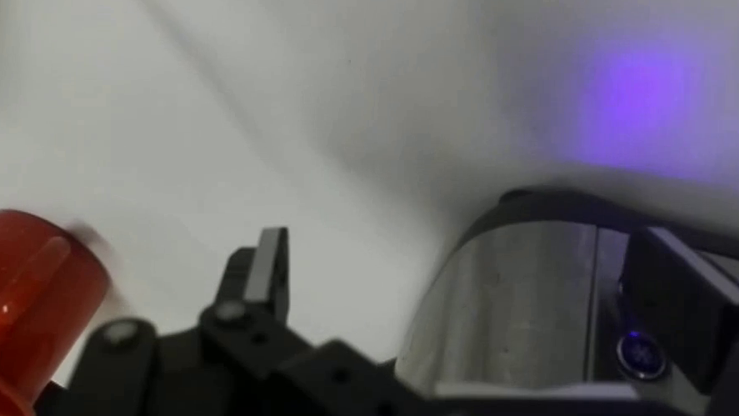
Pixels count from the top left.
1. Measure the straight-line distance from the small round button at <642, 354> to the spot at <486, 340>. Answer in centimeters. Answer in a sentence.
The actual distance between the small round button at <642, 354> and the spot at <486, 340> is close to 4 cm.
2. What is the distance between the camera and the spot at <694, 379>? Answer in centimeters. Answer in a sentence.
Relative to the camera, the spot at <694, 379> sits at a depth of 14 cm.
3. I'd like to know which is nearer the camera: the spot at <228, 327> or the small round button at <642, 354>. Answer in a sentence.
Looking at the spot at <228, 327> and the small round button at <642, 354>, the camera sits closer to the spot at <228, 327>.
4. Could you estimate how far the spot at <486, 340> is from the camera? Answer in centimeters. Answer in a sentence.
The distance from the camera to the spot at <486, 340> is 17 cm.
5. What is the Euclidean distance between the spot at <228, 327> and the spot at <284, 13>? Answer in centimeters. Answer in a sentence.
The vector from the spot at <228, 327> to the spot at <284, 13> has a length of 11 cm.
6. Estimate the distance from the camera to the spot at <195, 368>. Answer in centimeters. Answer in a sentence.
From where the picture was taken, the spot at <195, 368> is about 11 cm away.
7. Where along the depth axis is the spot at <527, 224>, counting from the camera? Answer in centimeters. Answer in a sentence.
The spot at <527, 224> lies at roughly 19 cm from the camera.
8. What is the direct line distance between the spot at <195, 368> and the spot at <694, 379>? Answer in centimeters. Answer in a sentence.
The 3D distance between the spot at <195, 368> and the spot at <694, 379> comes to 11 cm.
